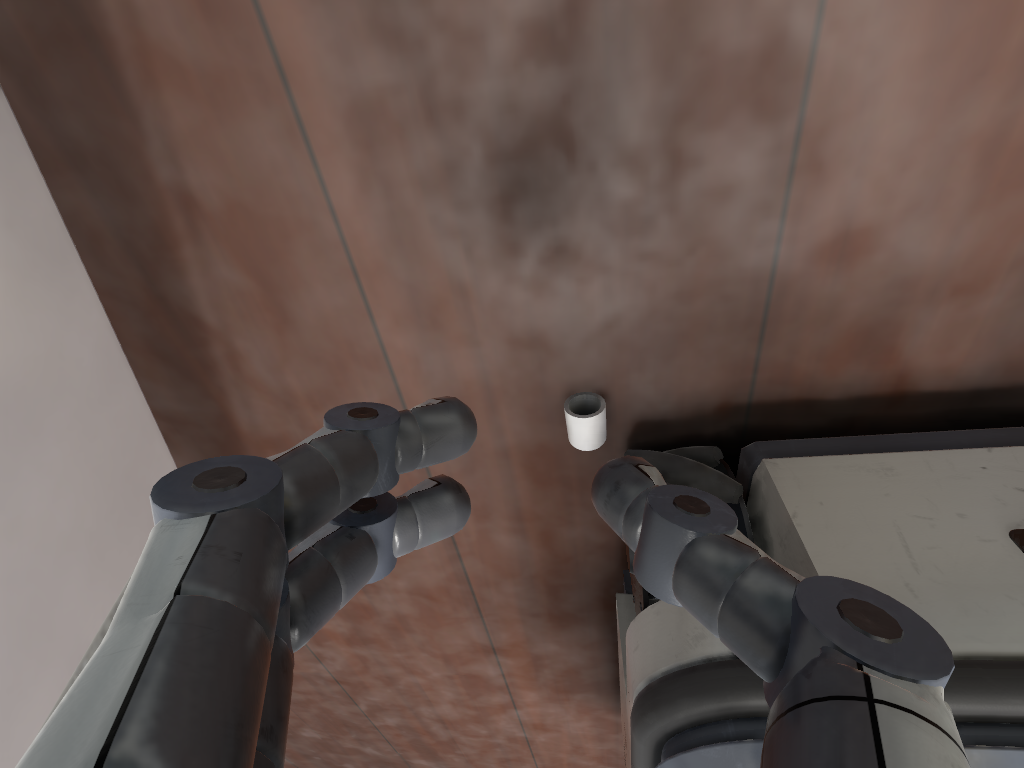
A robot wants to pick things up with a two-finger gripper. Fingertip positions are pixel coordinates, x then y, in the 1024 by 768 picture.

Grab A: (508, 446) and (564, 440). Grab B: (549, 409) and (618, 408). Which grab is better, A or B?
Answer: B

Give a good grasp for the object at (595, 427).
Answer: [[551, 416], [619, 411]]

